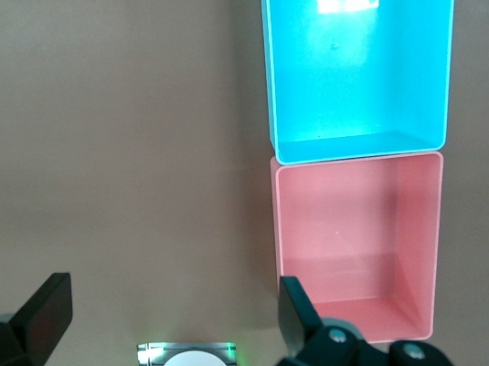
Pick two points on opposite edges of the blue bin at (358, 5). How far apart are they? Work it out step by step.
Physical span ≈ 24.2 cm
Edges: (265, 49), (450, 49)
Span in pixels = 450 − 265 = 185 px
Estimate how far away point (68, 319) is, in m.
0.15
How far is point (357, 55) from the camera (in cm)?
56.2
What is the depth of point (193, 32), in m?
0.56
